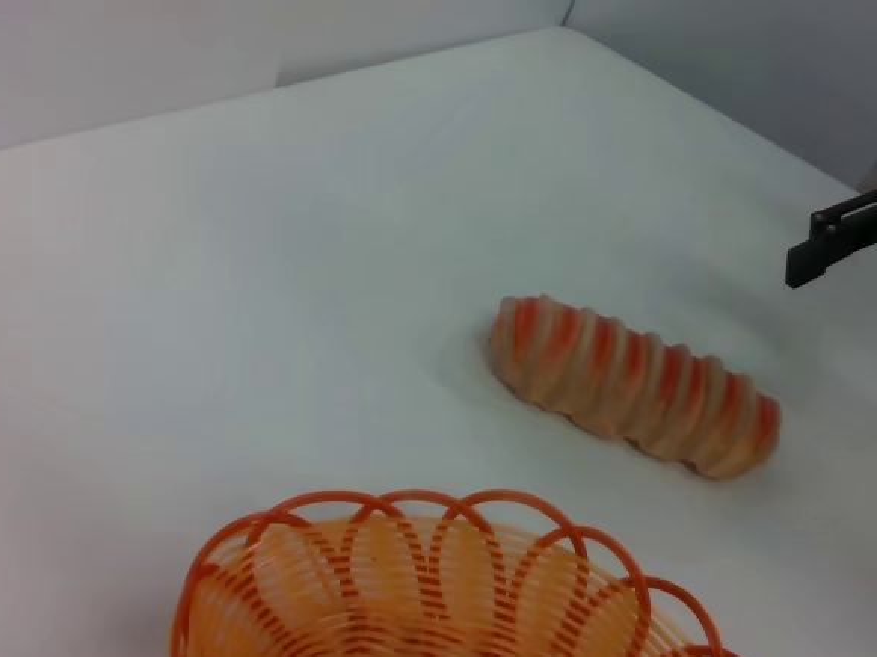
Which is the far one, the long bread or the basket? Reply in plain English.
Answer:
Of the two, the long bread and the basket, the farther is the long bread.
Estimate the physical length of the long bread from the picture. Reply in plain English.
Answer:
Along its longest axis, the long bread measures 136 millimetres.
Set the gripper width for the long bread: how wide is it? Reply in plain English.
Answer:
The real width of the long bread is roughly 55 millimetres.
